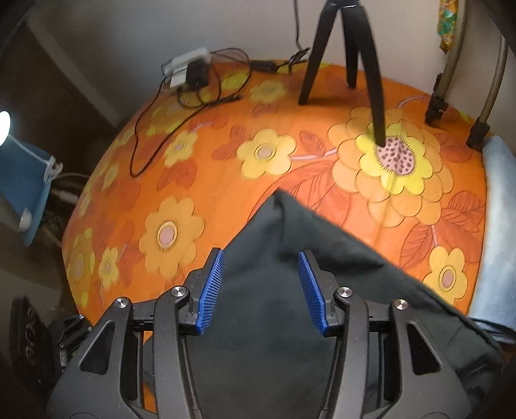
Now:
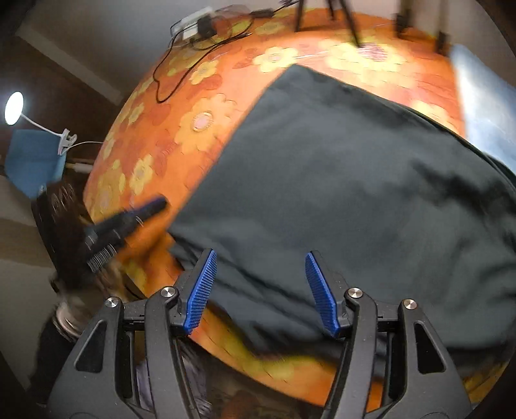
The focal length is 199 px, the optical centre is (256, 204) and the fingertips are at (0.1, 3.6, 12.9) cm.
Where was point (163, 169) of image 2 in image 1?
[128, 277]
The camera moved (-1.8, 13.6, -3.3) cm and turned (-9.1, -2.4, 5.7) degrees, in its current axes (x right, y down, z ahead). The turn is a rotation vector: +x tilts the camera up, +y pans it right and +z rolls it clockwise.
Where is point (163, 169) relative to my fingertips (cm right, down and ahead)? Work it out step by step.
Match in image 1: (128, 277)
Lens distortion: too large to triangulate
Depth ≈ 27.9 cm
Right of the camera ≈ -14.3 cm
Down from the camera ≈ -5.4 cm
Offset = (right, down, depth) − fingertips = (-14.3, -5.4, 27.9) − (0.1, 3.6, 12.9) = (-14.4, -9.0, 15.0) cm
Between the fingers? no
